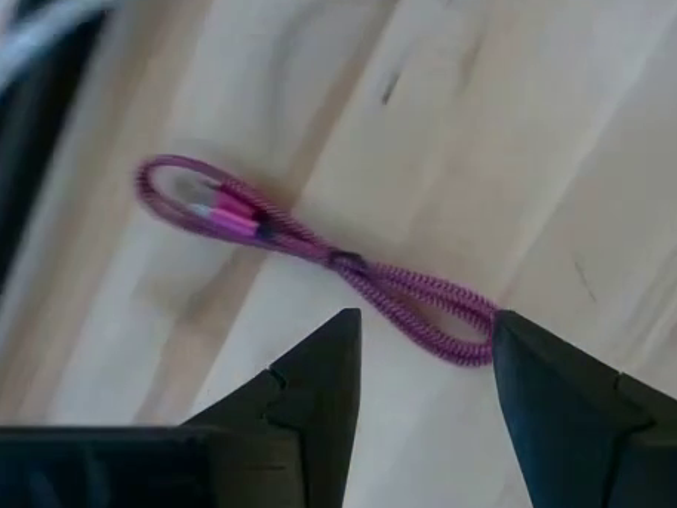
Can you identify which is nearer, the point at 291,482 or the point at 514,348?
the point at 291,482

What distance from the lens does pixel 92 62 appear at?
0.623 ft

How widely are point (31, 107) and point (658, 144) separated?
0.733ft

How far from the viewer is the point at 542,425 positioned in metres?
0.077

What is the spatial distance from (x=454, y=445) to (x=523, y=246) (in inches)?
3.44

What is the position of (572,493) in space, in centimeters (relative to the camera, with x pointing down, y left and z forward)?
(3.6, -3.5, 6.8)

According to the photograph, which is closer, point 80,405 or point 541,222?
point 541,222

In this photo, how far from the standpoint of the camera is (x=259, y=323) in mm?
198

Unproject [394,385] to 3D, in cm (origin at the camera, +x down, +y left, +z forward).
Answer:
(5.4, -2.3, 19.4)

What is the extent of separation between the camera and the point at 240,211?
7.27 inches

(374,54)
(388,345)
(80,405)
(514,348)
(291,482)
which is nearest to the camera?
(291,482)

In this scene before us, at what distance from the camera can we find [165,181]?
0.194 meters

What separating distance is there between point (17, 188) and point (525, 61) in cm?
19.2

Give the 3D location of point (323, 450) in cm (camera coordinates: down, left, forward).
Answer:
(2.8, 0.2, 6.8)

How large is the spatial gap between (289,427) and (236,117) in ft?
0.487

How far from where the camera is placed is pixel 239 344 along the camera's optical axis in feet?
0.659

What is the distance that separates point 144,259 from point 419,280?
4.37 inches

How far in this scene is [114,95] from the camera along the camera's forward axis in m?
0.191

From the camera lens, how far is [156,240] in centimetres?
20.0

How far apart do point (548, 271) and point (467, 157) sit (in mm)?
53

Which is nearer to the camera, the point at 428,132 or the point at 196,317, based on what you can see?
the point at 428,132

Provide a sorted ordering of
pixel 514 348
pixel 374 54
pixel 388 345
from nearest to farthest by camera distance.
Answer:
pixel 514 348 → pixel 374 54 → pixel 388 345

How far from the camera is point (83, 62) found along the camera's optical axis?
0.186 meters
